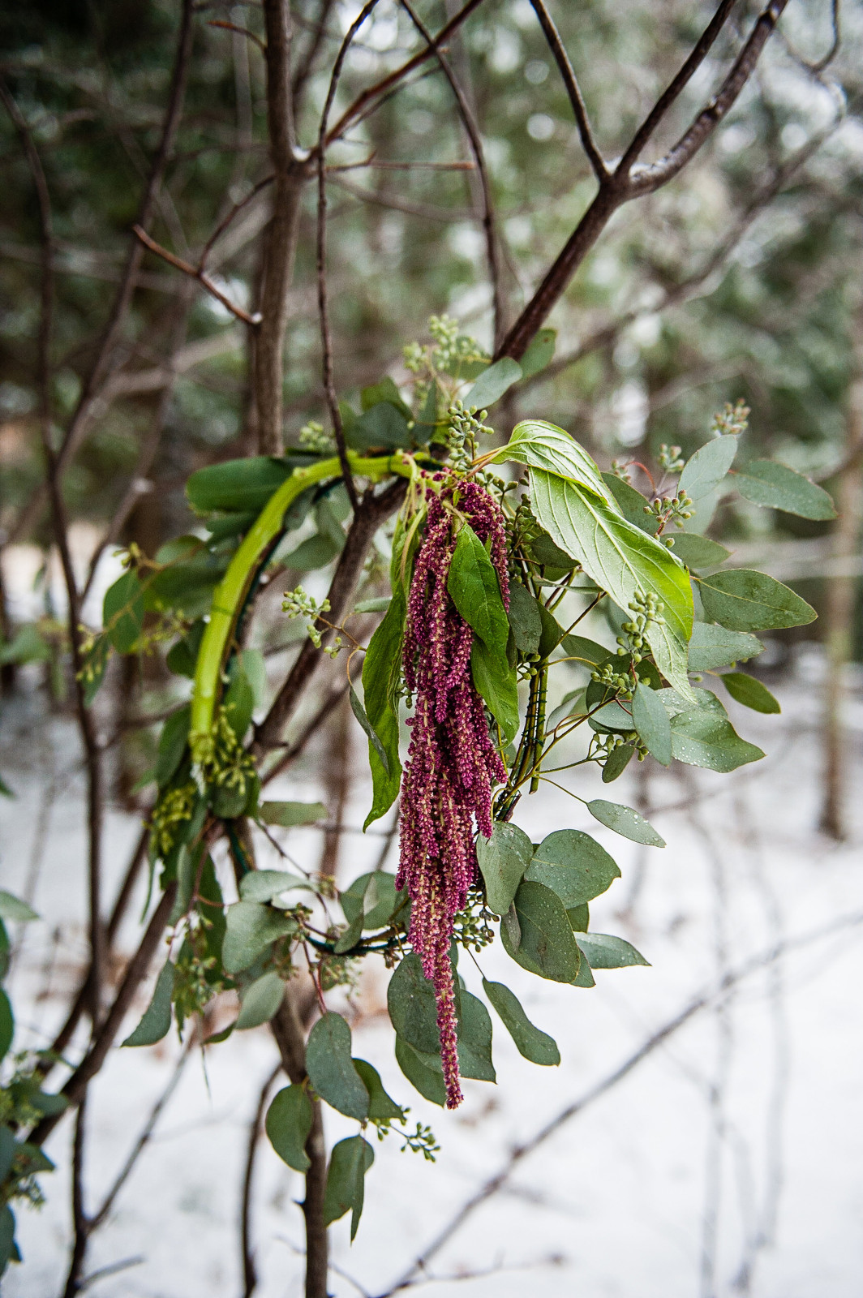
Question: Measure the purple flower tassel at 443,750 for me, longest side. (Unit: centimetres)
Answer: 25.5 centimetres

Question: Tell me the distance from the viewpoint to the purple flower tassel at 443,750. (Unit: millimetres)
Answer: 377 millimetres

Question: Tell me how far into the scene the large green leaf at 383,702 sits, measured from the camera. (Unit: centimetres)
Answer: 39.3 centimetres

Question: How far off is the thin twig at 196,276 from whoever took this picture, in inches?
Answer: 21.2 inches

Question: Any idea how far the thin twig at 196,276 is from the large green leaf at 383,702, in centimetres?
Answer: 31.0 centimetres

